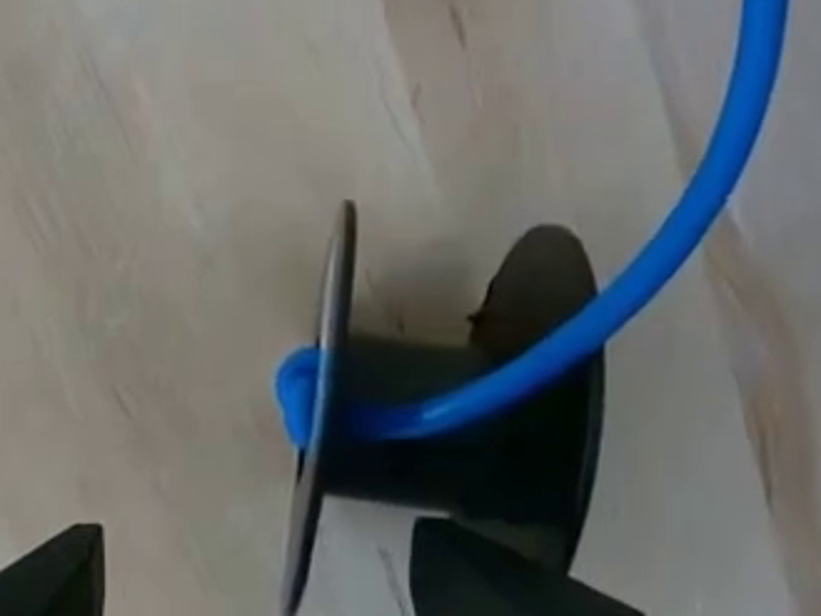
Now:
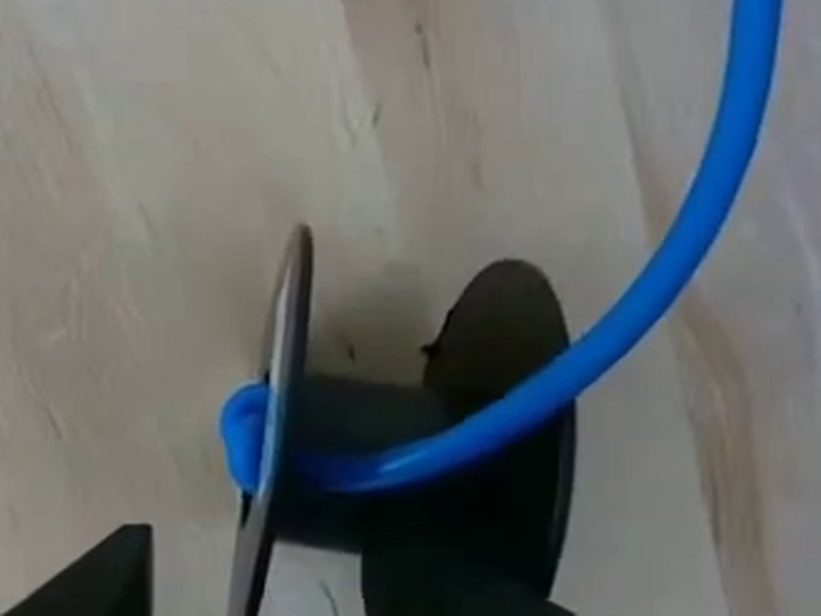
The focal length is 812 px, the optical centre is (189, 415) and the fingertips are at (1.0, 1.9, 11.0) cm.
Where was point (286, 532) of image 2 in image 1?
[336, 483]
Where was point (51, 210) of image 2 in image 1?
[112, 203]
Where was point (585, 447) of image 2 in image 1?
[615, 396]
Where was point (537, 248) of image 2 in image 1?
[571, 215]
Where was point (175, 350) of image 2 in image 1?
[232, 327]
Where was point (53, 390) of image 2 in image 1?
[118, 370]
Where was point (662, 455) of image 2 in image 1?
[708, 409]
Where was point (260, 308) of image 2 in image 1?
[313, 285]
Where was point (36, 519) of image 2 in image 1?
[103, 492]
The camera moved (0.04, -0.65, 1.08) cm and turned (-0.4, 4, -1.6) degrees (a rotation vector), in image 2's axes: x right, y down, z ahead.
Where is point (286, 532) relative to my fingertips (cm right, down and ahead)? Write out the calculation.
Same point in image 1: (336, 483)
Lens distortion: small
With the camera's turn undone = (336, 483) rotated by (0.4, -4, 1.6) degrees = (276, 480)
Parallax in y = 480 − 532 = -52 px
Pixels from centre = 480 − 415 = 65 px
Depth = (focal length × move down − pixels from centre × move ahead) / parallax = (812 × (-0.65) − 65 × 1.08) / (-52) = (-527.8 − 70.2) / (-52) = -598 / (-52) = 11.5 cm
Right of the camera = (x − centre x) × depth / focal length = (286 − 189) × 11.5 / 812 = 1.4 cm
Down from the camera = (y − centre y) × depth / focal length = (532 − 415) × 11.5 / 812 = 1.7 cm
From the fingertips = (right, down, depth) − fingertips = (1.4, 1.7, 11.5) − (1.0, 1.9, 11.0) = (0.4, -0.2, 0.5) cm
Would closing now pinch that exact spot? maybe
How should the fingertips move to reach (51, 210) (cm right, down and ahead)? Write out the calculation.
Same point in image 1: (112, 203)
Lens distortion: small
With the camera's turn undone = (112, 203) rotated by (0.4, -4, 1.6) degrees = (60, 192)
Parallax in y = 192 − 210 = -18 px
Pixels from centre = 192 − 415 = -223 px
Depth = (focal length × move down − pixels from centre × move ahead) / parallax = (812 × (-0.65) − (-223) × 1.08) / (-18) = (-527.8 − (-240.84)) / (-18) = -286.96 / (-18) = 15.9 cm
Right of the camera = (x − centre x) × depth / focal length = (51 − 189) × 15.9 / 812 = -2.7 cm
Down from the camera = (y − centre y) × depth / focal length = (210 − 415) × 15.9 / 812 = -4.0 cm
From the fingertips = (right, down, depth) − fingertips = (-2.7, -4.0, 15.9) − (1.0, 1.9, 11.0) = (-3.7, -5.9, 4.9) cm
Would closing now pinch that exact spot? no
